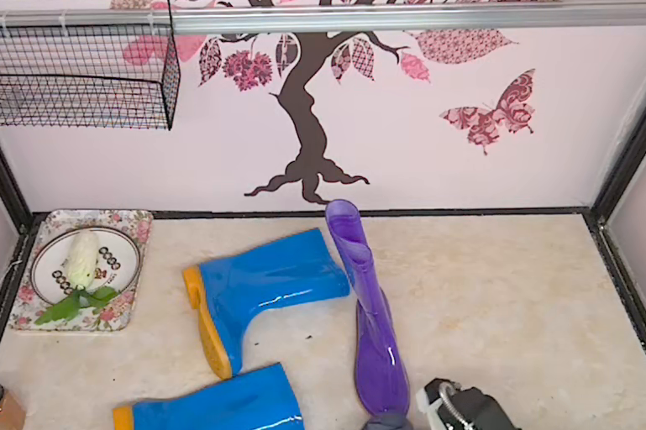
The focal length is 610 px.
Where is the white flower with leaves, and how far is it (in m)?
(82, 251), 1.108 m
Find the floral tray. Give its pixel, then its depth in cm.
(33, 306), 108.6 cm
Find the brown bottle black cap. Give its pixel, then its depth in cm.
(1, 411), 87.6 cm
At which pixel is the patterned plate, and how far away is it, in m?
(118, 261), 1.143 m
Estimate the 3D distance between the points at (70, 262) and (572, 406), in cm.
89.9
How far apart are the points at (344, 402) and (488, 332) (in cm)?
29.0
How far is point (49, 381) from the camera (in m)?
1.00
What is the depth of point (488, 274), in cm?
113.8
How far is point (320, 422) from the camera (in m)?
0.95
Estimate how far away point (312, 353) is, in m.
1.03
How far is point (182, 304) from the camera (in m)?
1.09
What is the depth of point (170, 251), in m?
1.18
